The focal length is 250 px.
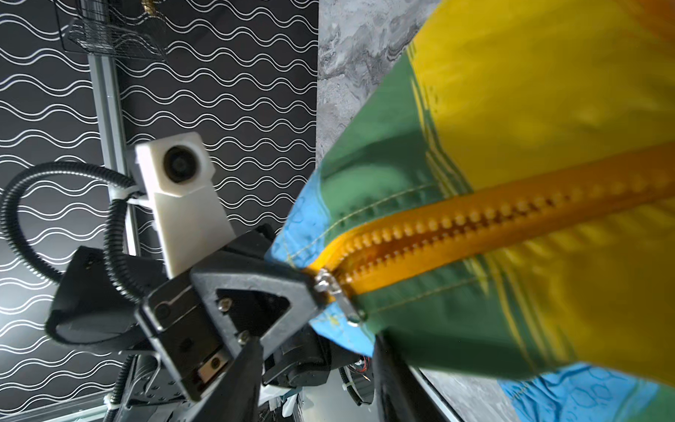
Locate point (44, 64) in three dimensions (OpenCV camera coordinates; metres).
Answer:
(-0.491, -0.230, 0.374)

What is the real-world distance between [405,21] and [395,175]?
0.875ft

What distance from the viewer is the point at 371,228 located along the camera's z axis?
0.293 feet

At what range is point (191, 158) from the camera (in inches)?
5.81

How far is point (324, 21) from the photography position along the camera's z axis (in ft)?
1.54

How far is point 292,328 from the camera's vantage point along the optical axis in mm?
121

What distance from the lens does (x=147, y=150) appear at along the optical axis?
0.13 m

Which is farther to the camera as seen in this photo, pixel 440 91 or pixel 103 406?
pixel 103 406

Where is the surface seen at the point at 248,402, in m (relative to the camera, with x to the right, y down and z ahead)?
(-0.026, 0.051, 0.070)

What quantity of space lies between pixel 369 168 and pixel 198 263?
0.373 feet

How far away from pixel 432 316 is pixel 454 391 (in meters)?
0.23

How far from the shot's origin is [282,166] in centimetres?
59.1

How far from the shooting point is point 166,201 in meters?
0.14

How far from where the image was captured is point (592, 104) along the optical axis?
0.07m

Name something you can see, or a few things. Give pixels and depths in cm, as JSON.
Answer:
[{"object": "metal slider", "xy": [323, 280], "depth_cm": 10.5}]

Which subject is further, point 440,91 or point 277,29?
point 277,29

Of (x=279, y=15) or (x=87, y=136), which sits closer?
(x=87, y=136)

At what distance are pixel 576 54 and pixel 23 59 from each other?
26.62 inches
